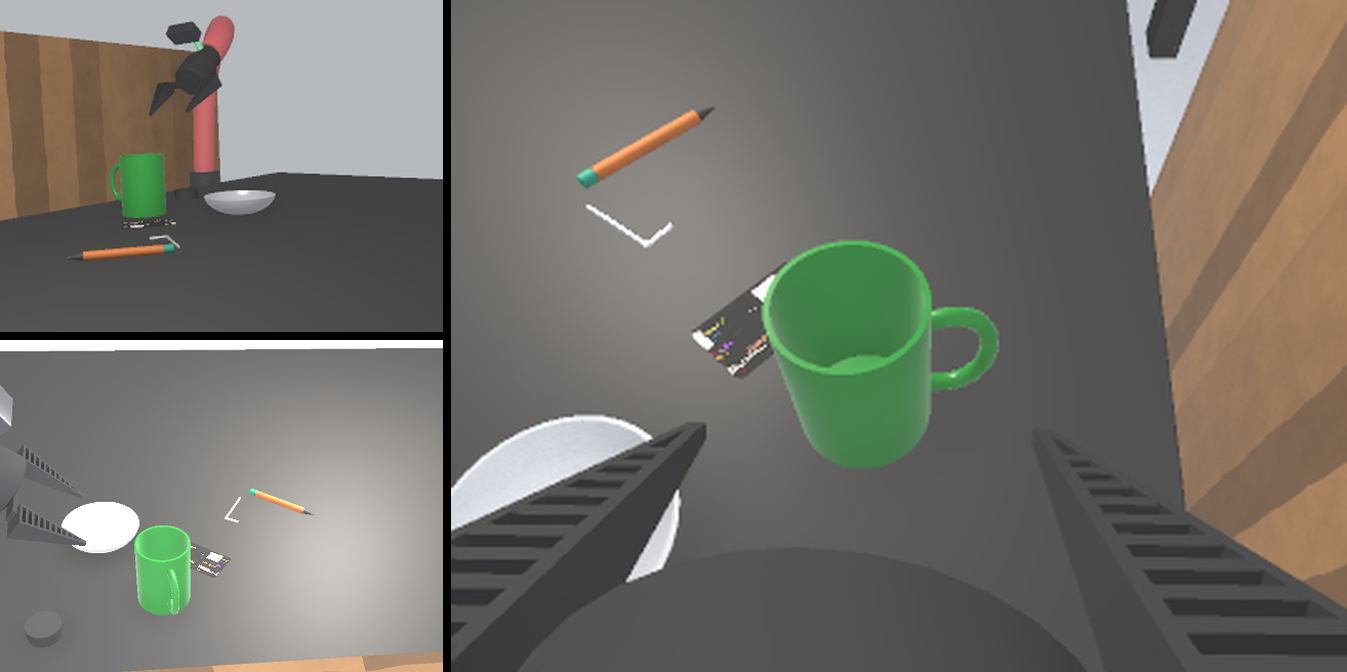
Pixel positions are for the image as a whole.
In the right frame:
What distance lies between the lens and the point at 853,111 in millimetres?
543

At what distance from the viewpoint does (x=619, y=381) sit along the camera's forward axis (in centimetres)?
39.4

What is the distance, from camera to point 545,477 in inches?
13.71

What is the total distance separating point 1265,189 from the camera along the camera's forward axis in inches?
31.78

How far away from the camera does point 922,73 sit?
57.1 centimetres

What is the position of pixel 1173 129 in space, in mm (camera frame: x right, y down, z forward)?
(869, -655, 1962)

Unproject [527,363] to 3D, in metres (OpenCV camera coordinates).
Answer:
(-0.242, 0.019, 0.404)

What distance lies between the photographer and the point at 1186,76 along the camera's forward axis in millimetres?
2116

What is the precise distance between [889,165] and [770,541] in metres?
0.308

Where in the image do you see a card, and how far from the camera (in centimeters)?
(740, 330), 41.2 centimeters

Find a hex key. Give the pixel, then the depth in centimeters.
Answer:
(627, 230), 46.5 centimeters

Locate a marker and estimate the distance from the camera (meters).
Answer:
(642,148), 0.510 meters

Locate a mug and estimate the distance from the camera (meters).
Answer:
[862, 325], 0.366 meters

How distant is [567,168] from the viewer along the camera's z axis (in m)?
0.512

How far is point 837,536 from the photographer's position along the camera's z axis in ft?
1.087
